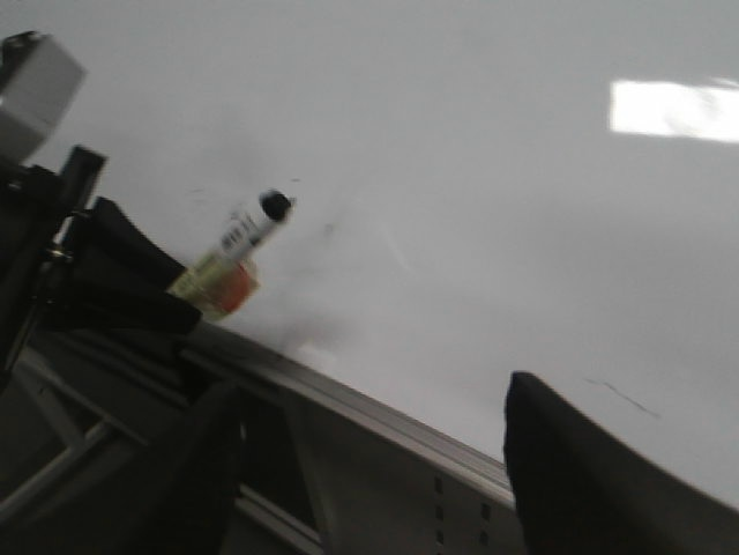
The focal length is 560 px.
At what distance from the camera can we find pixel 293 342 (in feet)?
1.235

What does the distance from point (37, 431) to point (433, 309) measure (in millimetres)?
1196

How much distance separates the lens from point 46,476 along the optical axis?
1.250 metres

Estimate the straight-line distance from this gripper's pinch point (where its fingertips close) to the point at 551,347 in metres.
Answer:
0.213

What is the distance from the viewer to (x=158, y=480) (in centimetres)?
7.7

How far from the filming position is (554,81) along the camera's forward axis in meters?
0.330

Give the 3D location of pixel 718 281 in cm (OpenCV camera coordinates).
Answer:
(16.9, 0.8, 27.9)

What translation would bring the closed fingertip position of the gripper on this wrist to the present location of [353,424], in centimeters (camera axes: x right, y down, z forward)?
(-1.3, 6.8, 23.7)

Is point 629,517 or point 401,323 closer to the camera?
point 629,517

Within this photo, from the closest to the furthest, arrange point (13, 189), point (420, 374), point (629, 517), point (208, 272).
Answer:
point (629, 517), point (13, 189), point (208, 272), point (420, 374)

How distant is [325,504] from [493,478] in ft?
1.096

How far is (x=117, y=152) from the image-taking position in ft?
1.577

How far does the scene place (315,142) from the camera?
0.397m

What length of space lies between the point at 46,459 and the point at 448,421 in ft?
4.086

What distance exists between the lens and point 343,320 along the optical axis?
1.194ft

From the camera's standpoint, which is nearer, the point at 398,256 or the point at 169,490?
the point at 169,490

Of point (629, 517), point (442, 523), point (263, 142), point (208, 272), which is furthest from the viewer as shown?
point (442, 523)

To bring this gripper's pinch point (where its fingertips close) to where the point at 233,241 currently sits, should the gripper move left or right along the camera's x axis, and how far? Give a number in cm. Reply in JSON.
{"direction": "left", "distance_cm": 7.0}

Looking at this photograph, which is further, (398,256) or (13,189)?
(398,256)

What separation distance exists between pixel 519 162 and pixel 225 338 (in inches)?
9.07

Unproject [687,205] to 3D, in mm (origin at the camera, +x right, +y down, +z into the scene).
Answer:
(160, -31, 291)

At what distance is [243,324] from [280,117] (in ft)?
0.499

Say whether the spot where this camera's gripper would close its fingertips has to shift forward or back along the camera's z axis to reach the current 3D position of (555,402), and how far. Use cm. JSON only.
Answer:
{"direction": "back", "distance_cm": 1.8}

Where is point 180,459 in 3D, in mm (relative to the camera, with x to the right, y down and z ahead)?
(-28, 28, 82)

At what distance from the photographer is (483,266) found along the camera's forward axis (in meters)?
0.331

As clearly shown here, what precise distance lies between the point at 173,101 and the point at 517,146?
28.6 cm

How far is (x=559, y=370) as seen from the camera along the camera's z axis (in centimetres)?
30.4
